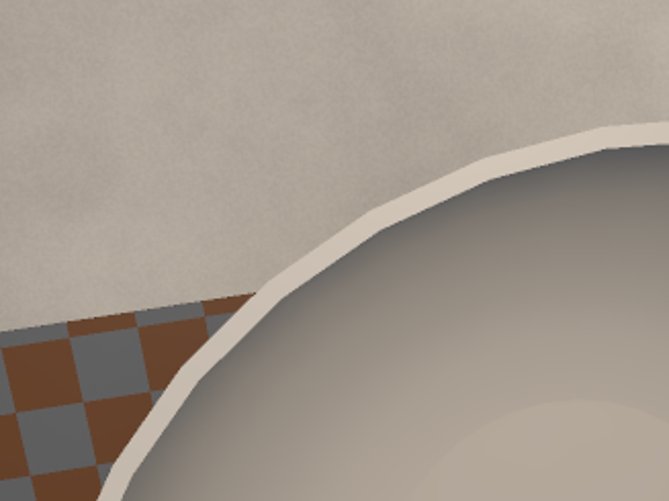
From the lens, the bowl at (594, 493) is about 20.2 cm away.
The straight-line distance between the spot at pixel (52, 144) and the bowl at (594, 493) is 13.3 cm.
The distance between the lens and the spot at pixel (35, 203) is 19.5 cm.
